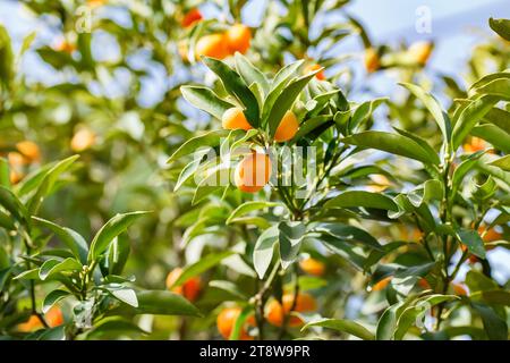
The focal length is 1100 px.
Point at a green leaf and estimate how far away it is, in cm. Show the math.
Location: (392, 145)
Edges: (341, 138), (438, 158)
Size in the image = √((438 - 341)² + (158 - 138)²) = 99 px
Physical size ≈ 8.0 cm
Distance = focal length · physical size / size in the image = 1100 · 8.0 / 99 = 88.9 cm
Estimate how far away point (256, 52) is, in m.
1.146
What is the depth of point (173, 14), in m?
1.277
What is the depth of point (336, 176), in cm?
94.7
